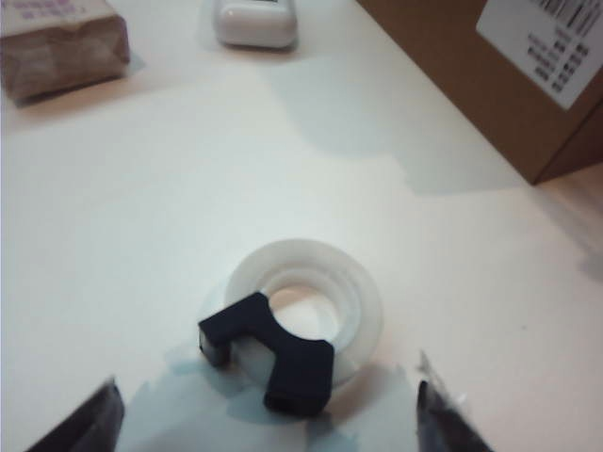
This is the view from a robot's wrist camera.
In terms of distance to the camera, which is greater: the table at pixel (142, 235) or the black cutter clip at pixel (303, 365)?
the table

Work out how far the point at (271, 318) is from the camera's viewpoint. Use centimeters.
12.2 cm

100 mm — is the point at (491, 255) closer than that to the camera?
no

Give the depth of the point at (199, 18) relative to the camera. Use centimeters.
23.5 cm

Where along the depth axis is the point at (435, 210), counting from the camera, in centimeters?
17.4 cm

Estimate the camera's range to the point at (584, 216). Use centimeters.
18.3 cm

